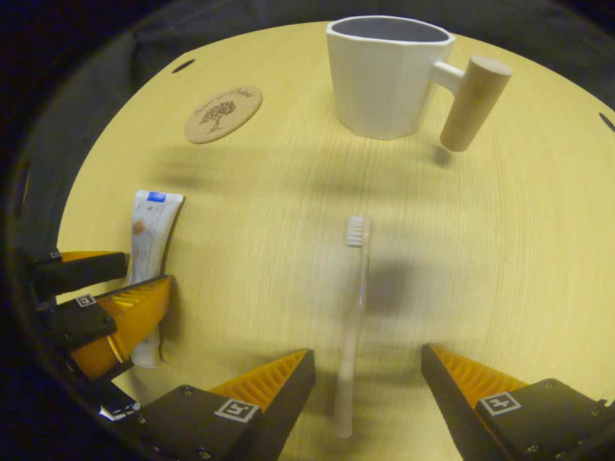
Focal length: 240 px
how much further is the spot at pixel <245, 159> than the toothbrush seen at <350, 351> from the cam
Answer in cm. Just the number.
7.0
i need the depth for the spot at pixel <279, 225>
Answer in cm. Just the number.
18.0
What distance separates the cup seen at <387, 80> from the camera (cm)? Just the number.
12.0
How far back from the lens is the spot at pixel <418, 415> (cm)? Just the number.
11.6
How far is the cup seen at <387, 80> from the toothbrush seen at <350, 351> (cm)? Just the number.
20.0
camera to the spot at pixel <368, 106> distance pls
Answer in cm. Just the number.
15.2
